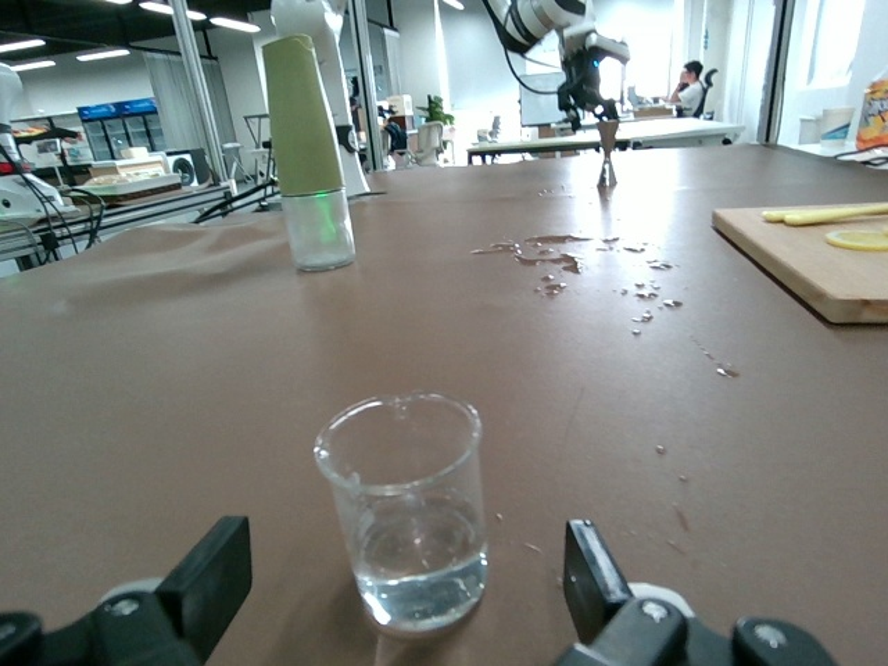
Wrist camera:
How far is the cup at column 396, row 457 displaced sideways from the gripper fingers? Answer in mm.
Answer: left: 6 mm
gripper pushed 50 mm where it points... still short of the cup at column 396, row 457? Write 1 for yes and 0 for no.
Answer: 0
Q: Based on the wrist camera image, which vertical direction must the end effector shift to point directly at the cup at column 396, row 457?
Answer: up
